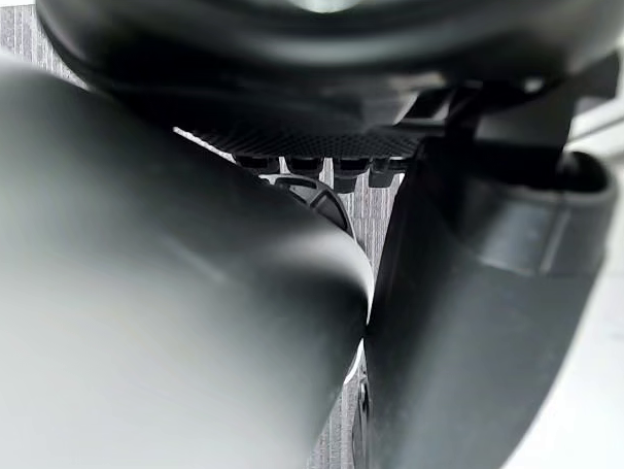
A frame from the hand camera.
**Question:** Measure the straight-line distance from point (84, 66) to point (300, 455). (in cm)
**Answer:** 8.5 cm

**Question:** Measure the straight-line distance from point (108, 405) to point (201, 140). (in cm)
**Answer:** 5.4 cm

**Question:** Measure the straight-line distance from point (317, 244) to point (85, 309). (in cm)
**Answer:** 4.7 cm

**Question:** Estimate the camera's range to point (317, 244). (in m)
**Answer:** 0.076 m

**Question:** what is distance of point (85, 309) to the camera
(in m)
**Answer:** 0.044 m

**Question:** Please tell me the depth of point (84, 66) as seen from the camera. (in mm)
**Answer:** 55 mm

